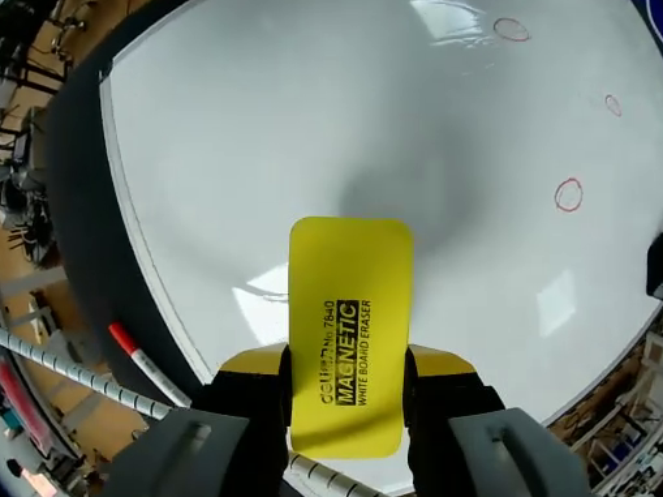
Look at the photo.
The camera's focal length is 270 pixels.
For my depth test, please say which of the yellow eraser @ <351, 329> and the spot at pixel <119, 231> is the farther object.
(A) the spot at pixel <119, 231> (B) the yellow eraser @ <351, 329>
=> (A) the spot at pixel <119, 231>
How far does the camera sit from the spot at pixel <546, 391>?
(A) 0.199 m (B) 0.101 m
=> (A) 0.199 m
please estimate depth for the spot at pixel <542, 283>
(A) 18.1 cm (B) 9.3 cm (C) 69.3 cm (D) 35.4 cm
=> (A) 18.1 cm
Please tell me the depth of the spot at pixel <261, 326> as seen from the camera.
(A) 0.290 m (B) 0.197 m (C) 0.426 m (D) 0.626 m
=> (B) 0.197 m
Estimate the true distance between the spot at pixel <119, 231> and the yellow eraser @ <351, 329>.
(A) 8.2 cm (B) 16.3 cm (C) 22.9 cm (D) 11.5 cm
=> (C) 22.9 cm
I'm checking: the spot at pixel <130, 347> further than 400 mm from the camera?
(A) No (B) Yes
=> (A) No
